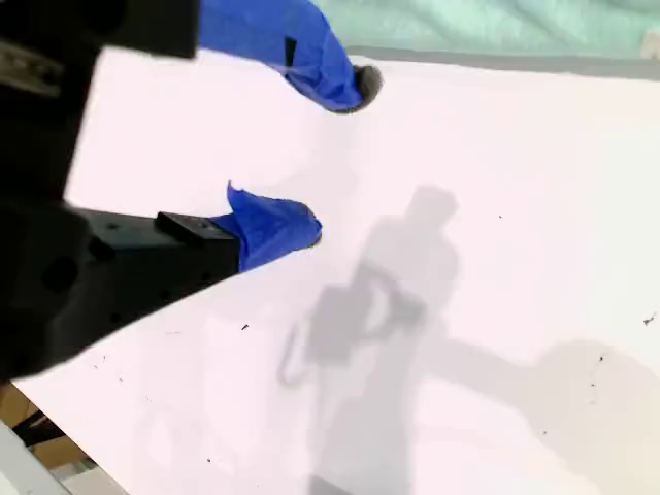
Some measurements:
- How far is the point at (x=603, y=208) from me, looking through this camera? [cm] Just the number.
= 12.4
